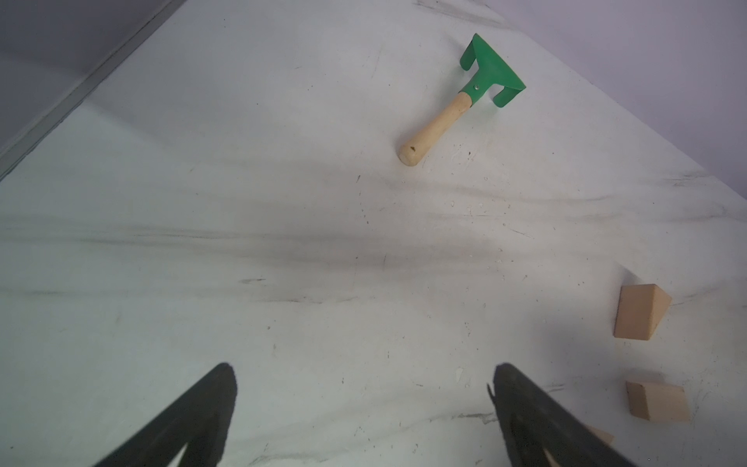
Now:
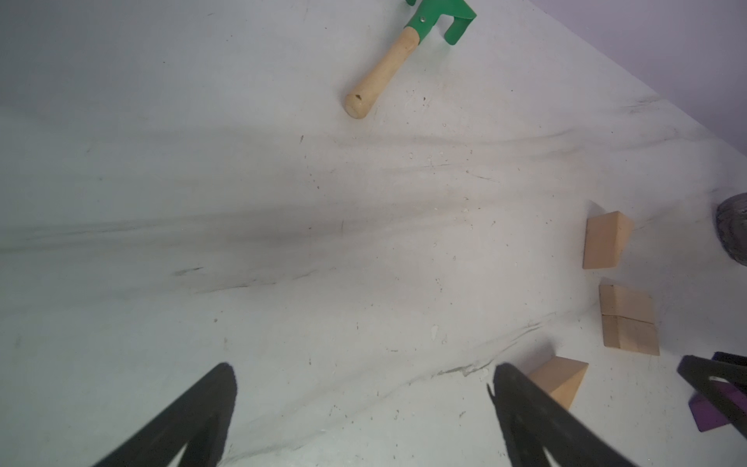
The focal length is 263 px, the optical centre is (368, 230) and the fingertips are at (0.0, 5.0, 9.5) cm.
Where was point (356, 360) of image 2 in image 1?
[383, 387]
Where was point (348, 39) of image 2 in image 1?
[407, 95]
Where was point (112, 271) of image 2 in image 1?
[194, 271]
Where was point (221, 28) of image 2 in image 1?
[304, 78]
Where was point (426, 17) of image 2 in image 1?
[480, 86]
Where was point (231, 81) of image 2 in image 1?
[306, 123]
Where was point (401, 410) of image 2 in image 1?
[420, 445]
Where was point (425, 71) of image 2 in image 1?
[473, 129]
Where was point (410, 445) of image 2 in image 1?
out of view
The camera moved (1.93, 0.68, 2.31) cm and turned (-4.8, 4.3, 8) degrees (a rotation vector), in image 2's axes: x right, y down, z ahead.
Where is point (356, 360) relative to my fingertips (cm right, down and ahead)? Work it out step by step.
Same point in image 1: (383, 387)
Lens distortion: small
Corrected for the turn = (383, 387) rotated by (4.8, -4.3, -8) degrees = (382, 356)
Parallax in x = 382 − 356 = 26 px
Pixels from centre = 382 − 368 = 14 px
Depth = (focal length × move right − pixels from centre × move ahead) ÷ parallax = (263 × 1.93 − 14 × 2.31) ÷ 26 = (507.59 − 32.34) ÷ 26 = 475.25 ÷ 26 = 18.3 cm
Right of the camera ≈ -0.8 cm
Down from the camera ≈ 8.5 cm
Offset = (right, down, depth) − fingertips = (-0.8, 8.5, 18.3) − (0.0, 5.0, 9.5) = (-0.8, 3.5, 8.8) cm
Between the fingers? no
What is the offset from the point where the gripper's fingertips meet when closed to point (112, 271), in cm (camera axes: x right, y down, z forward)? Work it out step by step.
Same point in image 1: (194, 271)
Lens distortion: small
Corrected for the turn = (194, 271) rotated by (4.8, -4.3, -8) degrees = (173, 276)
Parallax in x = 173 − 112 = 61 px
Pixels from centre = 173 − 368 = -195 px
Depth = (focal length × move right − pixels from centre × move ahead) ÷ parallax = (263 × 1.93 − (-195) × 2.31) ÷ 61 = (507.59 − (-450.45)) ÷ 61 = 958.04 ÷ 61 = 15.7 cm
Right of the camera = (x − centre x) × depth ÷ focal length = (112 − 368) × 15.7 ÷ 263 = -15.3 cm
Down from the camera = (y − centre y) × depth ÷ focal length = (271 − 230) × 15.7 ÷ 263 = 2.4 cm
Offset = (right, down, depth) − fingertips = (-15.3, 2.4, 15.7) − (0.0, 5.0, 9.5) = (-15.3, -2.6, 6.2) cm
Between the fingers? no
